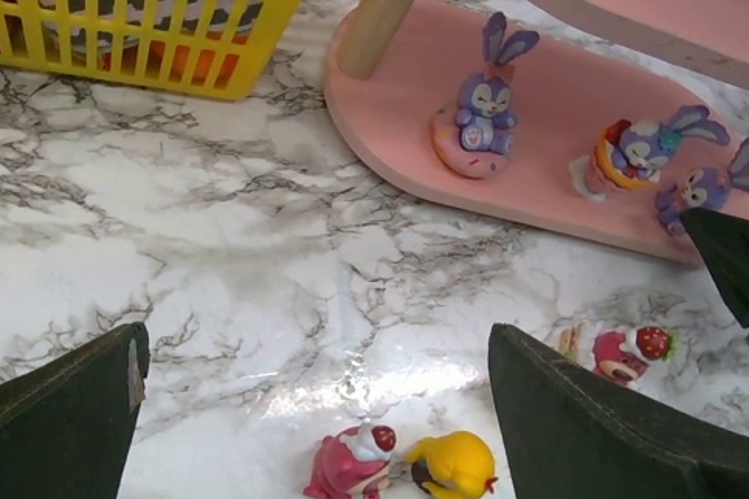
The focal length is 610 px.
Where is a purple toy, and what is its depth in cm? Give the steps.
Position in the image: (707, 186)
Edge pixels: (703, 169), (724, 204)
Size in pixels = sqrt((724 - 703)^2 + (204 - 169)^2) = 41 px
Physical size: about 3.0 cm
Distance from the camera = focal length * physical size / size in pixels = 610 * 3.0 / 41 = 44.6 cm
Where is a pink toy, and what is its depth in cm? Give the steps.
Position in the image: (349, 474)
Edge pixels: (317, 452), (387, 474)
Size in pixels = sqrt((387 - 317)^2 + (474 - 452)^2) = 73 px
Physical size: about 3.9 cm
Distance from the camera = focal length * physical size / size in pixels = 610 * 3.9 / 73 = 32.6 cm
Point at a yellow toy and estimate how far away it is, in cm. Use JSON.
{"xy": [453, 467], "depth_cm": 32.0}
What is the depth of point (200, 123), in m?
0.406
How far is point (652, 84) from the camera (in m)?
0.533
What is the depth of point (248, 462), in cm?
33.5
